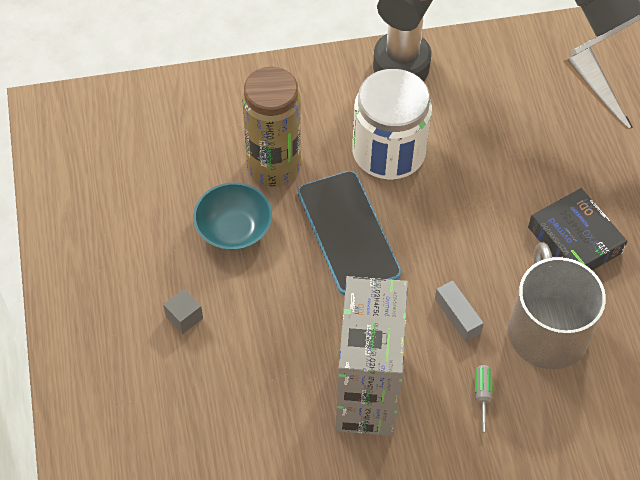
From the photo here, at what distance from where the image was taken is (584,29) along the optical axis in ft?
5.235

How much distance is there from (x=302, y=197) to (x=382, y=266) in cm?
12.7

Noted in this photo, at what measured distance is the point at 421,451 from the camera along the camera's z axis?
1.301 m

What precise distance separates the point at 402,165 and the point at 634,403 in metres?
0.367

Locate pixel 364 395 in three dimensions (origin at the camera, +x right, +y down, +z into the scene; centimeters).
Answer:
(4.3, 15.1, 122.9)

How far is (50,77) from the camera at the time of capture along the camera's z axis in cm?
274.9

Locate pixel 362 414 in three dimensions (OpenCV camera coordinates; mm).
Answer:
(42, 174, 1268)

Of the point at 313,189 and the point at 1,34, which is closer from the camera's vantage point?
the point at 313,189

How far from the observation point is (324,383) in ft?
4.396

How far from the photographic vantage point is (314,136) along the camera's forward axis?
1.506 meters

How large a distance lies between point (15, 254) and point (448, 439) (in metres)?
1.427

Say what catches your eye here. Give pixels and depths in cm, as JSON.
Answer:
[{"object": "jar", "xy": [272, 126], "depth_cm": 136.2}, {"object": "phone", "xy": [347, 229], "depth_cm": 143.0}]

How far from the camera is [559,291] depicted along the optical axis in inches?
54.20

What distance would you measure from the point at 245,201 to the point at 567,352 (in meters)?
0.399

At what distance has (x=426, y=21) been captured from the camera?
2.840m

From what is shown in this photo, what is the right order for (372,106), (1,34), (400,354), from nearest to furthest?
1. (400,354)
2. (372,106)
3. (1,34)

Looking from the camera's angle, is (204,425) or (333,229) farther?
(333,229)

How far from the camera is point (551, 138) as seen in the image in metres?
1.508
